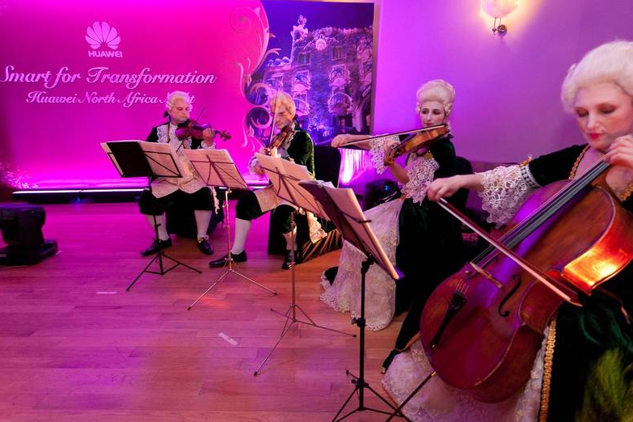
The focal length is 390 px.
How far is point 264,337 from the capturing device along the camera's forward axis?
2552 mm

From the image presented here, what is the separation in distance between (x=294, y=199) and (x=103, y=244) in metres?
3.00

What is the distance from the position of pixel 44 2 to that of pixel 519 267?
699 cm

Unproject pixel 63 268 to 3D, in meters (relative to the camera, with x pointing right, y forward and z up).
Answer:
(-2.34, 3.68, -0.53)

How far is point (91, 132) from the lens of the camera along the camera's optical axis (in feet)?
19.9

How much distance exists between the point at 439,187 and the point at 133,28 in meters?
5.84

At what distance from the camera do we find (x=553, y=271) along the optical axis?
3.83 ft

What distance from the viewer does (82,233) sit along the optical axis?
4.67 meters

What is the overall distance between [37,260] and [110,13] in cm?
390

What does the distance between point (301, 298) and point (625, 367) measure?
218cm

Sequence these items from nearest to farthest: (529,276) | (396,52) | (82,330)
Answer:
(529,276)
(82,330)
(396,52)

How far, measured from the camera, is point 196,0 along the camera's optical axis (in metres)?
5.74

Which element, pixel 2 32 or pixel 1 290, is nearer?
pixel 1 290

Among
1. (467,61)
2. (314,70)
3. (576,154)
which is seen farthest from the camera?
(314,70)

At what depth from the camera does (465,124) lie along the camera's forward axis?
13.4 ft

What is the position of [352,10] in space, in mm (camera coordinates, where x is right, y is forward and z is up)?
(528, 5644, 2928)

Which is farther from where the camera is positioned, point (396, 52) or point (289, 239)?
point (396, 52)

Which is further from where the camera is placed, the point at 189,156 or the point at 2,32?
the point at 2,32

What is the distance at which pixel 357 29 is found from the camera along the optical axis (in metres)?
5.71

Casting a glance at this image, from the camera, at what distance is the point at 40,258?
3.79 metres

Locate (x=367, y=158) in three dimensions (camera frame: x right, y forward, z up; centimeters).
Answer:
(70, 527, 71)

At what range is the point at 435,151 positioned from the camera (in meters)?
2.57

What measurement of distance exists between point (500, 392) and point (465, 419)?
1.62 ft
